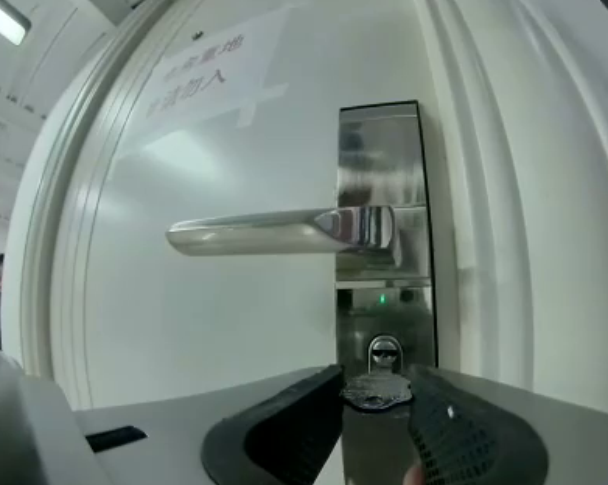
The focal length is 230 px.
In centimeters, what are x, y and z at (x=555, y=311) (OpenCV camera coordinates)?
(12.0, 3.4, 6.9)

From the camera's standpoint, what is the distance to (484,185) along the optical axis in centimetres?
10.6

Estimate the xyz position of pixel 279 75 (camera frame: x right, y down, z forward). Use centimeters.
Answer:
(-3.7, -19.1, 24.7)

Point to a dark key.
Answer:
(375,394)

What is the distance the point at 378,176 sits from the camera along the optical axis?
0.523 feet

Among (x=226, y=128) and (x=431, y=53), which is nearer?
(x=431, y=53)

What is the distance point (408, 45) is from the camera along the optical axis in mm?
188

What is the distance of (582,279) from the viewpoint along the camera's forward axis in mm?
62

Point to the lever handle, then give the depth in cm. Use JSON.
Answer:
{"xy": [272, 232], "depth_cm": 12.3}

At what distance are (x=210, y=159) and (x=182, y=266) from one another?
11.5 centimetres

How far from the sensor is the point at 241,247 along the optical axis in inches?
5.25

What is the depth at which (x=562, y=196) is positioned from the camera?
0.247 ft

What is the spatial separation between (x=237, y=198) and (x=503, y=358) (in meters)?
0.235

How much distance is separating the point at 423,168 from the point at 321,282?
4.37 inches

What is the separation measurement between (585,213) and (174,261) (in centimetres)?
32.6

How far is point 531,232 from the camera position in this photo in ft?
0.279

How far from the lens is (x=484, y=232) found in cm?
10.3

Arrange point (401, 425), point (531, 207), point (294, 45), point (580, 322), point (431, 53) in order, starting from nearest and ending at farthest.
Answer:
point (580, 322) < point (531, 207) < point (401, 425) < point (431, 53) < point (294, 45)

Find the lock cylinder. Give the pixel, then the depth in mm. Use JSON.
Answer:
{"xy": [381, 353], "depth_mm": 128}

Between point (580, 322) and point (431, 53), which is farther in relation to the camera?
point (431, 53)
